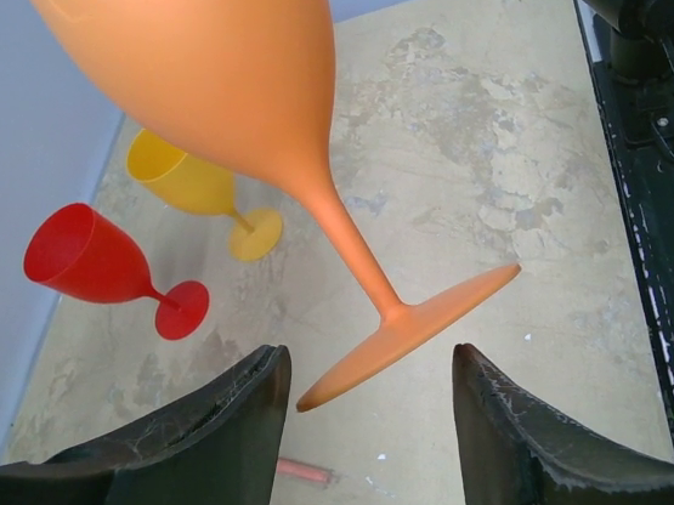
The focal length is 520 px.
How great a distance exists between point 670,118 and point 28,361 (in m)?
0.806

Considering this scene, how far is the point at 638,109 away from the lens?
0.490 meters

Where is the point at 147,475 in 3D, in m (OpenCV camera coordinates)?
(-0.023, 0.028, 0.067)

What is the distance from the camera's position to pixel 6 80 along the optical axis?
0.767 metres

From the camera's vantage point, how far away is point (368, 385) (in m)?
0.483

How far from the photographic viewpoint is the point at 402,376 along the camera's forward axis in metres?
0.473

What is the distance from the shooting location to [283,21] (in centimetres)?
13.4

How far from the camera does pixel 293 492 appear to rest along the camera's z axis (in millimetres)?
463

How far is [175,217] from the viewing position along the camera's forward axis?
2.366 ft

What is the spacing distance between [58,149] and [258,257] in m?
0.409

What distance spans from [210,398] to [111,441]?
21mm

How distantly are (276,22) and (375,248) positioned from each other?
43.2 cm

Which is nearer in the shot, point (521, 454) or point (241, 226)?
point (521, 454)

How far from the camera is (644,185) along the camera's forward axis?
1.501 ft

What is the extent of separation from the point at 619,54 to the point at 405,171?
0.247 meters

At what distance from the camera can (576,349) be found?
418mm

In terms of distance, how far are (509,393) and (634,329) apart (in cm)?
37.3

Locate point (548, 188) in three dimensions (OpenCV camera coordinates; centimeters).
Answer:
(21.2, -6.4, 50.5)

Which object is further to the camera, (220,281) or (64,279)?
(220,281)

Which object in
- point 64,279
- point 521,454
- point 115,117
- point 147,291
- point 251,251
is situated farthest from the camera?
point 115,117

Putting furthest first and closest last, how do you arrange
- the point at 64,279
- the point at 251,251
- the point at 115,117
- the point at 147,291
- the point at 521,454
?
the point at 115,117 > the point at 251,251 > the point at 147,291 > the point at 64,279 > the point at 521,454

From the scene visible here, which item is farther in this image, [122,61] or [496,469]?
[122,61]

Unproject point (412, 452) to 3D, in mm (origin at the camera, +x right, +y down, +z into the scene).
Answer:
(65, 171, 435)
